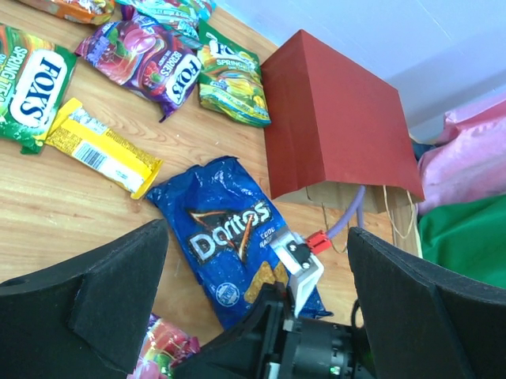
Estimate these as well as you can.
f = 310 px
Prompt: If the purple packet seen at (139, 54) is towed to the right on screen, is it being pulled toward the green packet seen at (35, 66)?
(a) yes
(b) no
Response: (b)

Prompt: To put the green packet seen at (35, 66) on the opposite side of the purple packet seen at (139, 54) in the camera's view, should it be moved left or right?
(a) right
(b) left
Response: (a)

